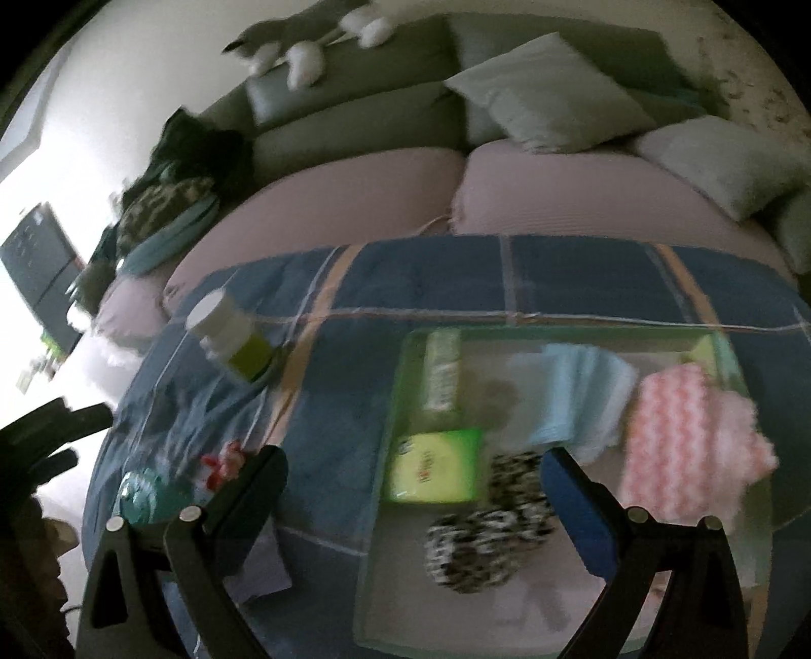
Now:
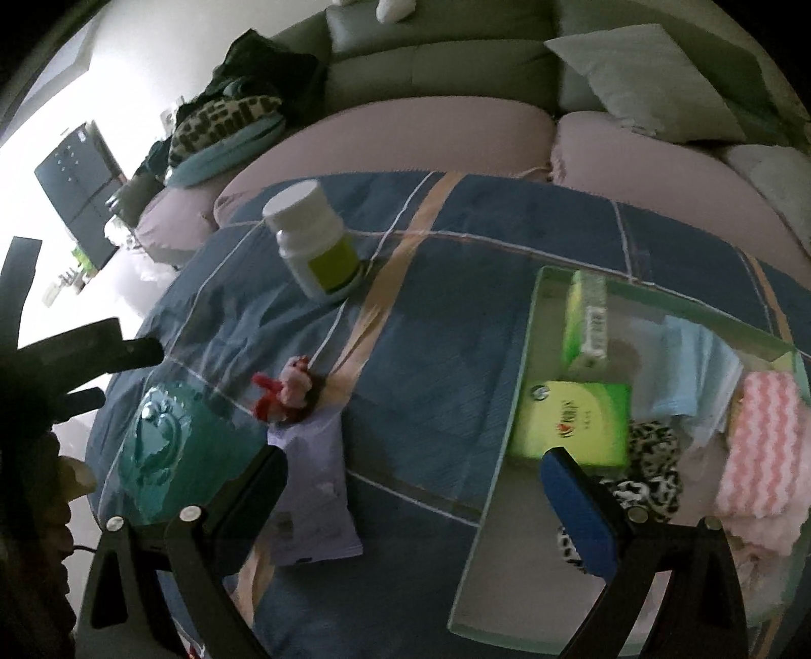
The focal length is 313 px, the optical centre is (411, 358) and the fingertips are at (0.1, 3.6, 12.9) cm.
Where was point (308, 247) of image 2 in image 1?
[225, 348]
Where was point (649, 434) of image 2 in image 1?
[514, 466]
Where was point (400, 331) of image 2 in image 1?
[307, 407]
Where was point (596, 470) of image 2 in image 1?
[455, 506]
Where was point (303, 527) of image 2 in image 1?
[251, 572]
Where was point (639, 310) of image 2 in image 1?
[516, 347]
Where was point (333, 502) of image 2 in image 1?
[268, 550]
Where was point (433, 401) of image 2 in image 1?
[335, 462]
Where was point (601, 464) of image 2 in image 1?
[455, 501]
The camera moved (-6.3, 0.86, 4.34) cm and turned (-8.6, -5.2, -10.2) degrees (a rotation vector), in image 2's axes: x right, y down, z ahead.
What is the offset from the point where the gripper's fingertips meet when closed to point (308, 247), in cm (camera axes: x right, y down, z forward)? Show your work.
Match in image 1: (225, 348)
Lens distortion: too large to triangulate
Estimated depth ≈ 21.8 cm
Right of the camera ≈ -7.8 cm
Down from the camera ≈ -8.4 cm
From the fingertips = (right, down, depth) − fingertips = (-7.8, -8.4, 21.8) − (0.1, 3.6, 12.9) = (-7.9, -12.0, 8.9) cm
Between the fingers? no
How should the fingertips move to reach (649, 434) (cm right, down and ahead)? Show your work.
Match in image 1: (514, 466)
Lens distortion: too large to triangulate
Estimated depth ≈ 13.1 cm
Right of the camera ≈ 13.1 cm
Down from the camera ≈ 4.2 cm
From the fingertips = (right, down, depth) − fingertips = (13.1, 4.2, 13.1) − (0.1, 3.6, 12.9) = (13.0, 0.6, 0.2) cm
Between the fingers? no
